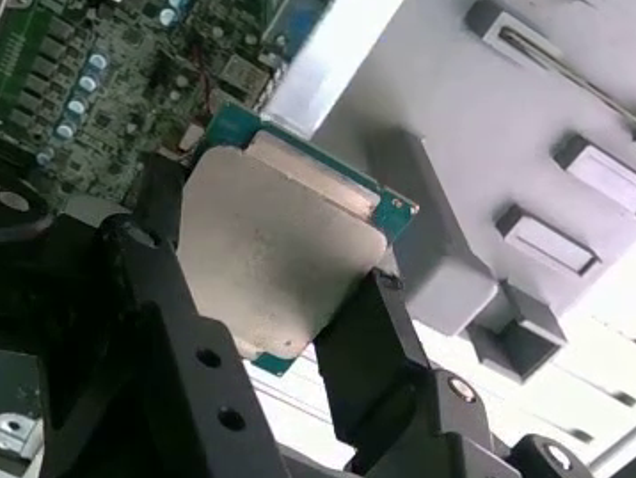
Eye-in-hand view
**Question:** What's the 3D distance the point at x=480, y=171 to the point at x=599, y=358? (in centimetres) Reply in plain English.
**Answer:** I get 16.4 centimetres.

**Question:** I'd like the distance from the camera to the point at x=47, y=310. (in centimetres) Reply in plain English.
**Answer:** About 9.9 centimetres from the camera.

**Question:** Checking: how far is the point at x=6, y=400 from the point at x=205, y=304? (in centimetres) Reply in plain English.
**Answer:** Best guess: 16.9 centimetres.

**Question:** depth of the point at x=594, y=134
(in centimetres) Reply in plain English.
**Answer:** It's about 39.2 centimetres away.

